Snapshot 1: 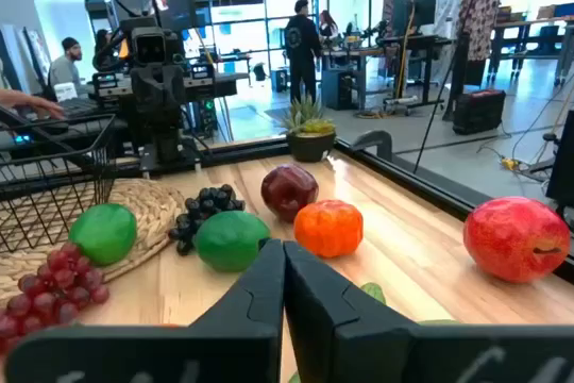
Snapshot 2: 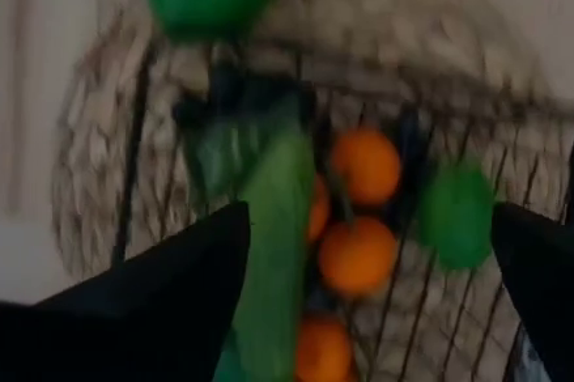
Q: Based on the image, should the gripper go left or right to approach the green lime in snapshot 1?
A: Left.
